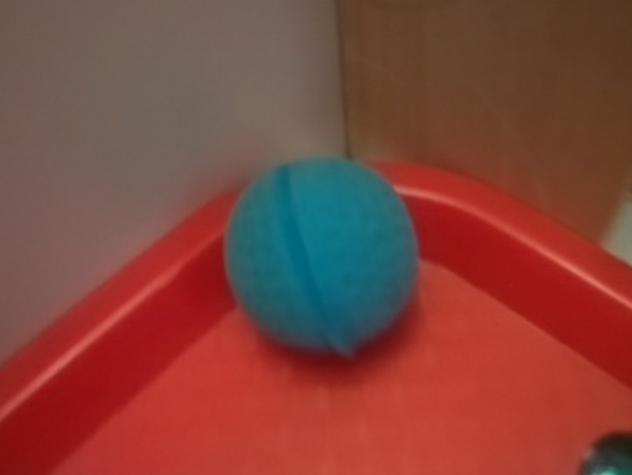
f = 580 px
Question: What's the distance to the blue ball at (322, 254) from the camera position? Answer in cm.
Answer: 13.4 centimeters

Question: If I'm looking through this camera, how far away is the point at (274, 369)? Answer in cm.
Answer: 15.6 centimeters

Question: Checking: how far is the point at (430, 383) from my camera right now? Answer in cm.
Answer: 14.9 centimeters

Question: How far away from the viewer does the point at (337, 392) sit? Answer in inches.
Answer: 5.9 inches

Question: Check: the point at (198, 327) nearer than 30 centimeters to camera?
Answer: Yes

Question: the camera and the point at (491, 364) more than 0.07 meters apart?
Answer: Yes

